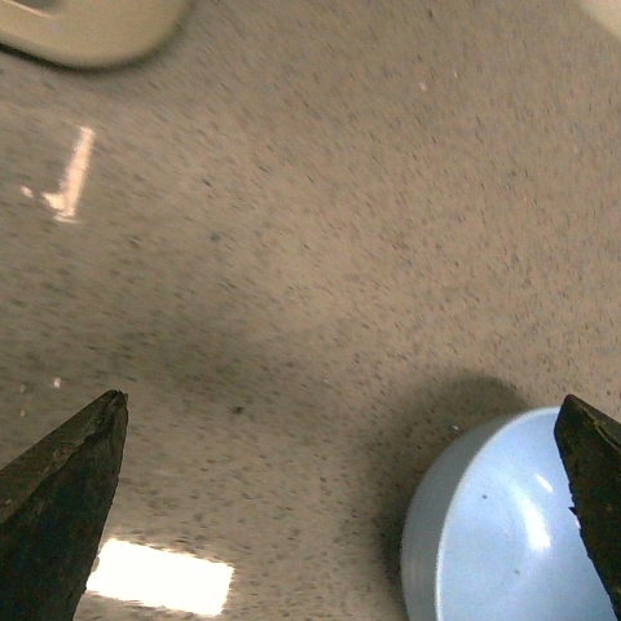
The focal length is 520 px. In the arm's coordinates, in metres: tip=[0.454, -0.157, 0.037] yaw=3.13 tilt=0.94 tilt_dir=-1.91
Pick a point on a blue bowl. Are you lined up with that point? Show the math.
Blue bowl: at (493, 549)
Spot straight below the gripper: (187, 455)
Gap right in the image ≈ 0.156 m
Gap up in the image ≈ -0.038 m
Image right, in the arm's axes = (cos(yaw), sin(yaw)) = (cos(3.13), sin(3.13)) = (-1.000, 0.012)
Image up, in the arm's axes = (-sin(yaw), cos(yaw)) = (-0.012, -1.000)
Move = gap right × image right + gap up × image up = 0.156 × (-1.000, 0.012) + (-0.038) × (-0.012, -1.000) = (-0.156, 0.040) m
Target = tip + move = (0.454, -0.157) + (-0.156, 0.040) = (0.298, -0.117) m
Length of the move = √((-0.156)² + 0.040²) = 0.161 m
Lined up (within 0.02 m)? 0.161 ≥ 0.02, so no
